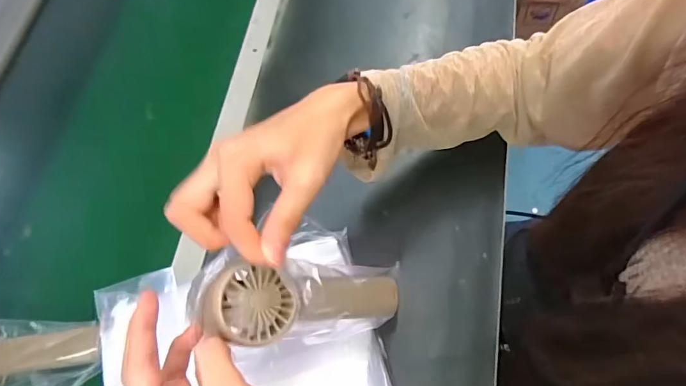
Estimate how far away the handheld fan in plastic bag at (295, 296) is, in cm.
31.8
